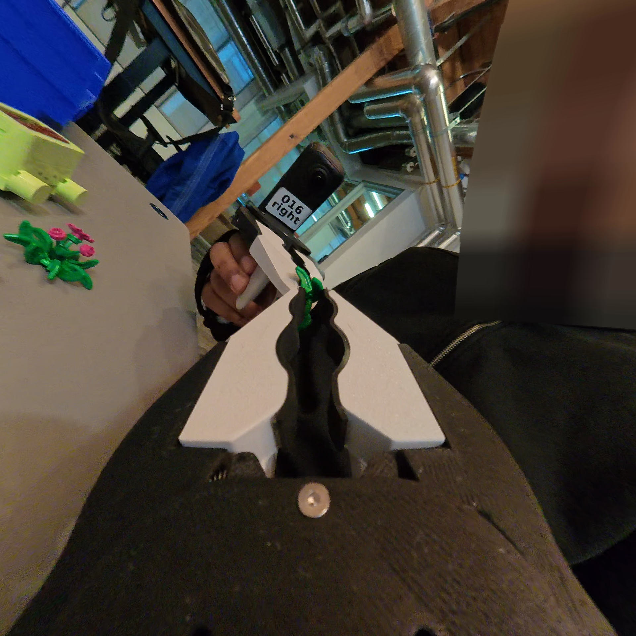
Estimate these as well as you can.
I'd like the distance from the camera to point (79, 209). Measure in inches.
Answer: 9.5 in
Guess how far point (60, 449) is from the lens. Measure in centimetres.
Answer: 10.2 cm
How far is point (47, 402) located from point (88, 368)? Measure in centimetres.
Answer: 2.9 cm
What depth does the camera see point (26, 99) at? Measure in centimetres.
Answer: 25.4 cm
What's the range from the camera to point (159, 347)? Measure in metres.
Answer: 0.196 m
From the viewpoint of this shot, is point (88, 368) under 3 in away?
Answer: no
